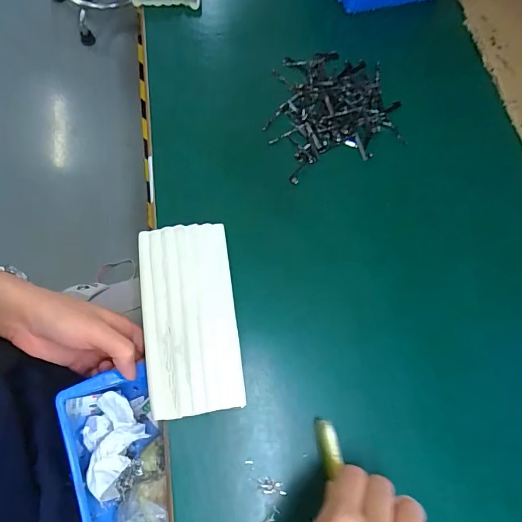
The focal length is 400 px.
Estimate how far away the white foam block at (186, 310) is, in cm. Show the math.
Edges: (177, 225), (199, 414)
Real size ≈ 16.5 cm
Size in pixels = √((199 - 177)² + (414 - 225)²) = 190 px
Distance = focal length × real size / size in pixels = 400 × 16.5 / 190 = 34.7 cm
